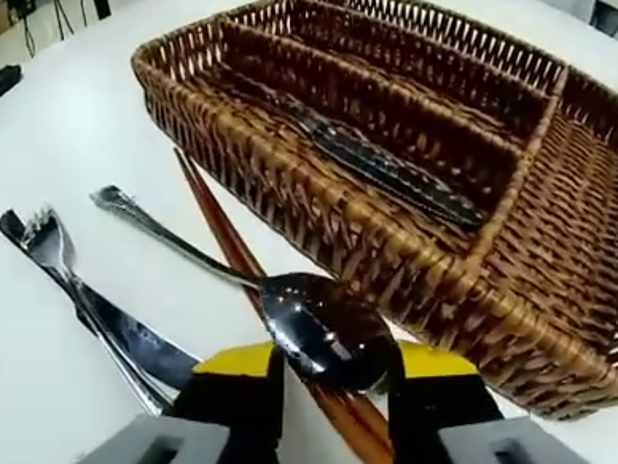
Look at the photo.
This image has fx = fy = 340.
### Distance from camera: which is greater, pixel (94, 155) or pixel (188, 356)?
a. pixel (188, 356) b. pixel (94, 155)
b

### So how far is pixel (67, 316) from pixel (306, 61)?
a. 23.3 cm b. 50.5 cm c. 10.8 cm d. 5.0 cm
a

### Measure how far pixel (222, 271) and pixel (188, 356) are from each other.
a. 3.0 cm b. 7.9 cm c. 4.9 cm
c

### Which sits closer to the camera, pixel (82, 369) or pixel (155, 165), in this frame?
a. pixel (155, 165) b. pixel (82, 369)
b

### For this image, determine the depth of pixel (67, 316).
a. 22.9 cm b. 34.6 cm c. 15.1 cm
c

